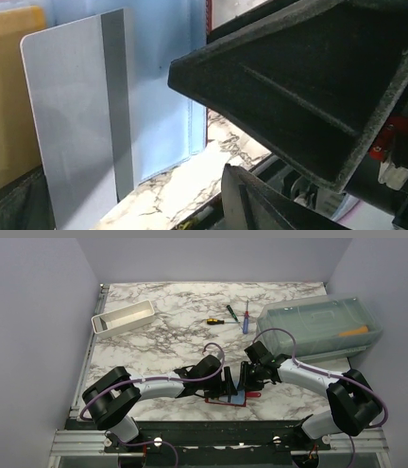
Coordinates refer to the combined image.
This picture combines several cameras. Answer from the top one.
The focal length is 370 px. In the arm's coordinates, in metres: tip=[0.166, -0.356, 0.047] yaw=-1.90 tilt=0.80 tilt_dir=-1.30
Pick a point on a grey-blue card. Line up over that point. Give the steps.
Grey-blue card: at (74, 131)
Spot straight below the gripper: (118, 158)
Offset right in the picture ≈ -0.021 m
Offset up in the picture ≈ 0.021 m
Picture right, in the arm's axes = (cos(yaw), sin(yaw)) = (cos(-1.90), sin(-1.90)) = (-0.323, -0.946)
Picture up, in the arm's axes = (-sin(yaw), cos(yaw)) = (0.946, -0.323)
Move = offset right × picture right + offset up × picture up = -0.021 × (-0.323, -0.946) + 0.021 × (0.946, -0.323) = (0.027, 0.013) m
Target = tip + move = (0.166, -0.356) + (0.027, 0.013) = (0.193, -0.343) m
Length of the move = √(0.027² + 0.013²) = 0.030 m
Already lined up (within 0.02 m)? 0.030 ≥ 0.02, so no
